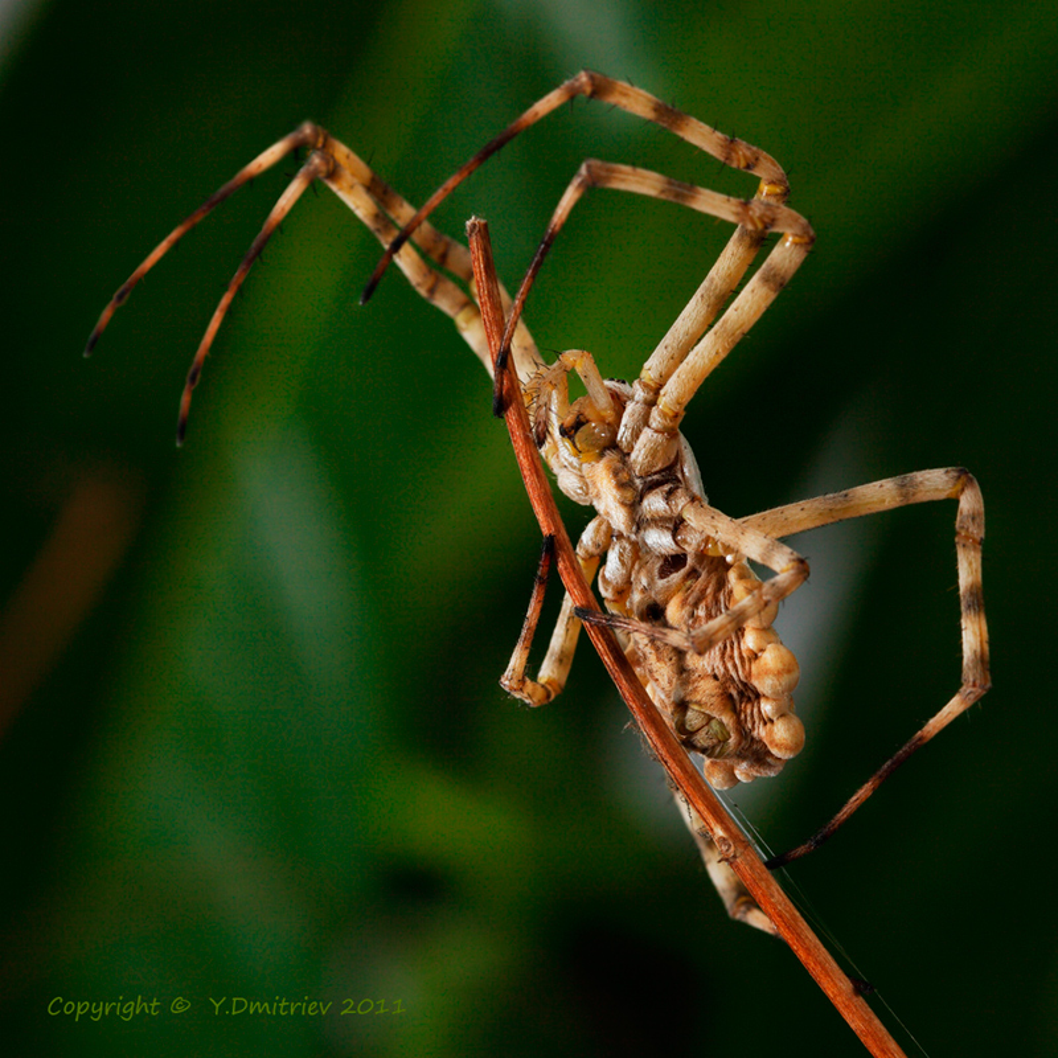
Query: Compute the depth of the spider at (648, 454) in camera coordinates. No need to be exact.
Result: 6cm
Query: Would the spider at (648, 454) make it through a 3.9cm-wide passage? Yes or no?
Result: yes
